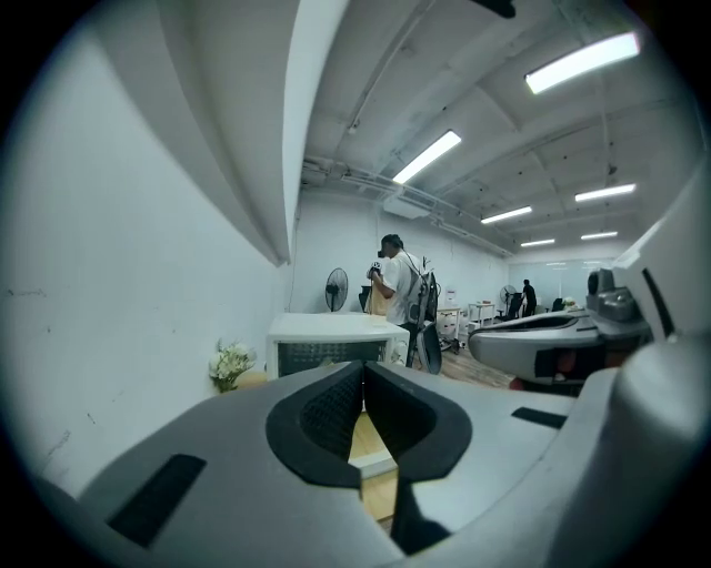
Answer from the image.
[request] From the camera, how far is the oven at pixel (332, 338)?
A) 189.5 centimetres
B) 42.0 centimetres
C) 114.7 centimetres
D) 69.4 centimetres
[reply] B) 42.0 centimetres
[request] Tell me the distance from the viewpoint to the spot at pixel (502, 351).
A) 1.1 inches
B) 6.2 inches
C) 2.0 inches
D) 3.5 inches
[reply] D) 3.5 inches
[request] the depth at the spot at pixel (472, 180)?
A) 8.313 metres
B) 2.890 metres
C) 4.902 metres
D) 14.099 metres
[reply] B) 2.890 metres
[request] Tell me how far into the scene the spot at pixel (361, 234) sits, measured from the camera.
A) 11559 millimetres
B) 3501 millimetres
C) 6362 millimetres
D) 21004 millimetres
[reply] B) 3501 millimetres
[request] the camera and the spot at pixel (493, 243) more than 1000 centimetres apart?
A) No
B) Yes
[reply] A) No
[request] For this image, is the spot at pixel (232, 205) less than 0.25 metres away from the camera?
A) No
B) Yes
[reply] A) No
